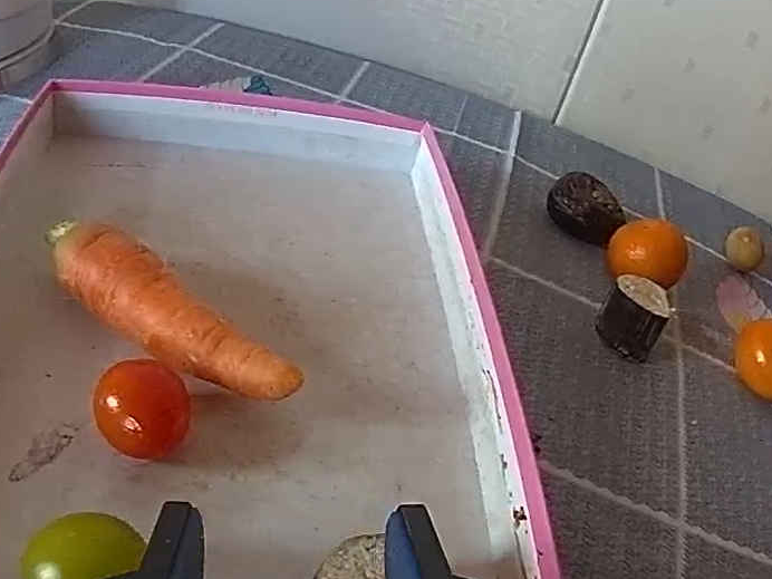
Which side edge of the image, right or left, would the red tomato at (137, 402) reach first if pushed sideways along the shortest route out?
left
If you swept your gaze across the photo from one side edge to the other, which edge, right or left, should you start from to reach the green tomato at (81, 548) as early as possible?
left
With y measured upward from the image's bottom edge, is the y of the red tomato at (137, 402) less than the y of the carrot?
yes
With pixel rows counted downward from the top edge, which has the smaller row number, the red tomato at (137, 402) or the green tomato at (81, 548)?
the red tomato
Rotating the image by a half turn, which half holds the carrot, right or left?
right
